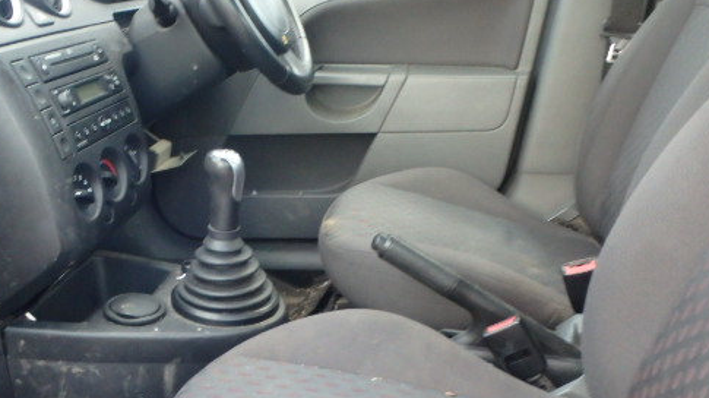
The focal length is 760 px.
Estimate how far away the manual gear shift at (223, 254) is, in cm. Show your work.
Opposite edges: (210, 151), (259, 324)
Physical size ≈ 22.3 cm
Size in the image = √((259 - 210)² + (324 - 151)²) = 180 px
Depth = focal length · physical size / size in the image = 760 · 22.3 / 180 = 94.2 cm
